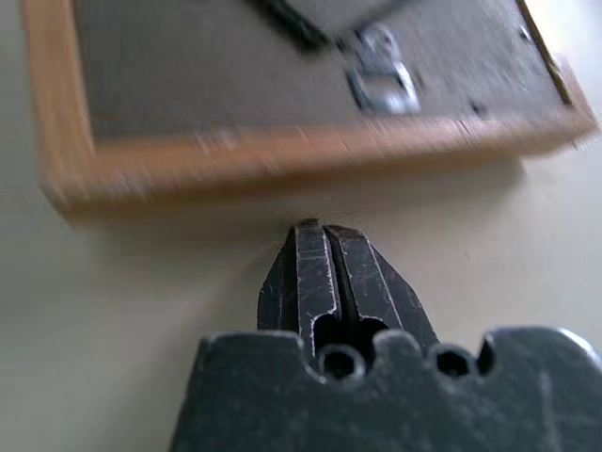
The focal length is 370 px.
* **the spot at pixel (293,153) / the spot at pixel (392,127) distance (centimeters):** 3.6
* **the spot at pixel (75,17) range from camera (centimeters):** 8.7
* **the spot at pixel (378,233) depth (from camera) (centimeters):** 11.9
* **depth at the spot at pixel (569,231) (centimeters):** 15.1
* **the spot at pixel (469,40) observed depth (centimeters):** 13.9
